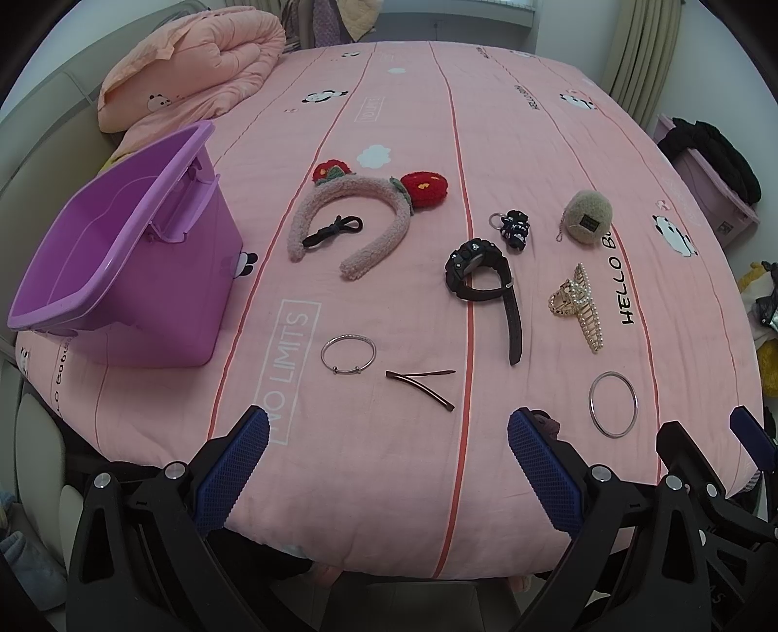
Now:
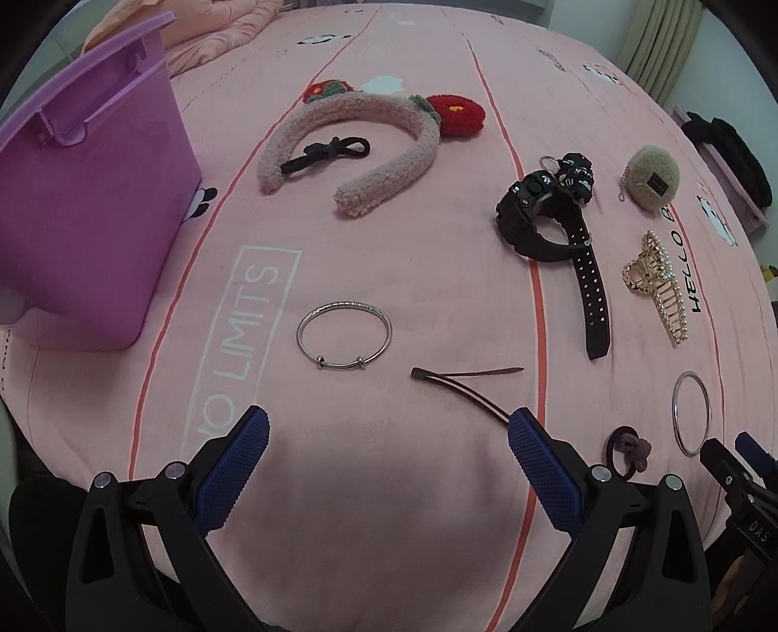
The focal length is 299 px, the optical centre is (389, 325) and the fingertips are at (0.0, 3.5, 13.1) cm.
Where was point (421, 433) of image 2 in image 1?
[392, 409]
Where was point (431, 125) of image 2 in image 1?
[403, 206]
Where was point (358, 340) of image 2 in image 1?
[356, 357]
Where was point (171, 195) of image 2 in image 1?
[222, 257]
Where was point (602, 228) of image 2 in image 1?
[534, 268]
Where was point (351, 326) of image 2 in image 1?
[352, 349]
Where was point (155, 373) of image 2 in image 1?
[227, 381]
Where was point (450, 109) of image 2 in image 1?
[419, 187]
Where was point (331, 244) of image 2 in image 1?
[339, 299]
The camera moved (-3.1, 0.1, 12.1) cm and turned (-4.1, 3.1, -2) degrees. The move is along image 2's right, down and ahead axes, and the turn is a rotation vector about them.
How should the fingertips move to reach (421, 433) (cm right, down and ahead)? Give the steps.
Same point in image 1: (392, 409)
Lens distortion: small
With the camera's turn undone = (392, 409) rotated by (4.1, -3.1, 2) degrees = (373, 386)
Shift in x = 373 - 421 = -48 px
Pixels from centre = 373 - 389 = -16 px
Depth = (focal length * move right - pixels from centre * move ahead) / shift = (299 * (-3.1) - (-16) * 12.1) / (-48) = (-926.9 - (-193.6)) / (-48) = -733.3 / (-48) = 15.3 cm
Right of the camera: about 1.7 cm
Down from the camera: about 5.8 cm
Offset = (right, down, depth) - fingertips = (1.7, 5.8, 15.3) - (0.0, 3.5, 13.1) = (1.7, 2.3, 2.2) cm
Between the fingers? no
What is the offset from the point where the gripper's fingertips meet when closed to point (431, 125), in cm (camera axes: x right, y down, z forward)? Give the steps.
Same point in image 1: (403, 206)
Lens distortion: too large to triangulate
Estimated depth: about 21.1 cm
Right of the camera: about 3.5 cm
Down from the camera: about -17.0 cm
Offset = (right, down, depth) - fingertips = (3.5, -17.0, 21.1) - (0.0, 3.5, 13.1) = (3.5, -20.5, 8.0) cm
Between the fingers? no
